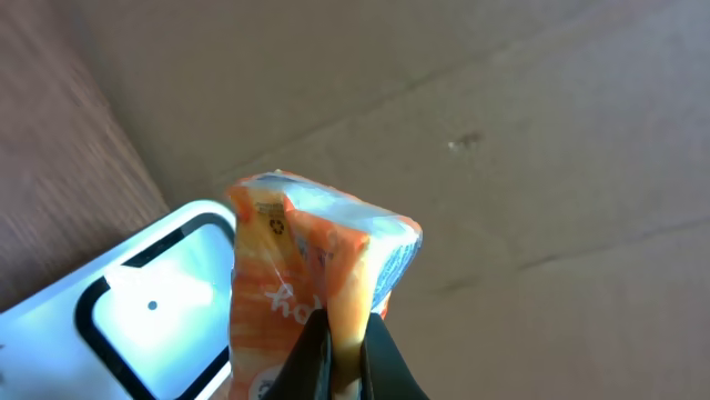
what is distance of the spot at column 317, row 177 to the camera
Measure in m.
0.261 m
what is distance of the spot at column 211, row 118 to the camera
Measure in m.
0.267 m
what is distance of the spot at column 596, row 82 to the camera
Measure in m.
0.203 m
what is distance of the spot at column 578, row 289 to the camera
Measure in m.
0.242 m
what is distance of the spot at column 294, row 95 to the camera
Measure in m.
0.247 m
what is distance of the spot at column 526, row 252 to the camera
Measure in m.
0.243 m
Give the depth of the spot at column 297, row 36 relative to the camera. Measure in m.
0.234 m
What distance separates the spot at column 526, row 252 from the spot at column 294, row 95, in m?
0.191 m
